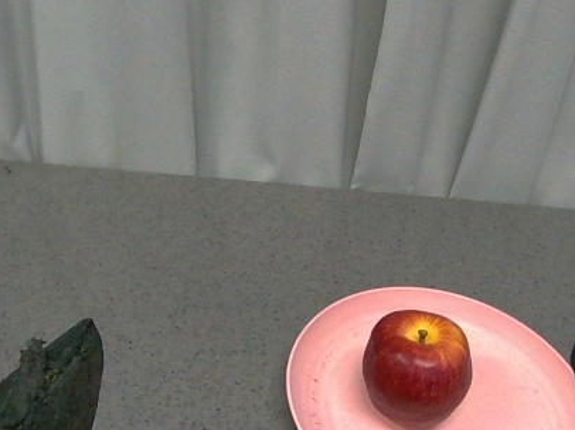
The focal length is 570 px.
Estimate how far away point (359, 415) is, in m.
0.422
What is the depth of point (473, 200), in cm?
72.5
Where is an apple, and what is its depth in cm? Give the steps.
Position in the image: (417, 361)
Endpoints: (417, 310), (417, 427)
Size in pixels = 427 - 310 = 117 px
True size ≈ 8.2 cm
Distance = focal length · true size / size in pixels = 570 · 8.2 / 117 = 39.9 cm
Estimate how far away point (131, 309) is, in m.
0.523
